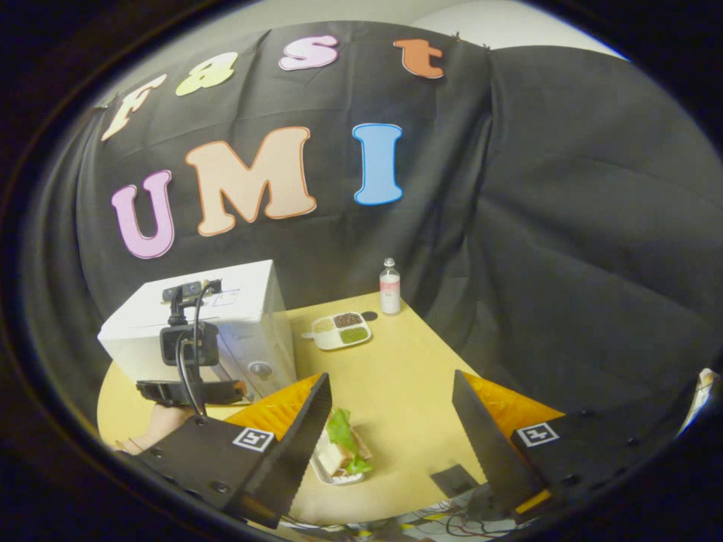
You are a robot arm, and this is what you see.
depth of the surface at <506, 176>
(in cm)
66 centimetres, roughly.
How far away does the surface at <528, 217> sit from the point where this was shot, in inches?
Approximately 25 inches.
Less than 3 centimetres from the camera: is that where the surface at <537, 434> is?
nope
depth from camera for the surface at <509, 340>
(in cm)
About 78 centimetres from the camera.
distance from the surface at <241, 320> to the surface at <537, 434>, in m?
My estimate is 0.39 metres.
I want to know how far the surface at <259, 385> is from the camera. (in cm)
Estimated at 39 centimetres.
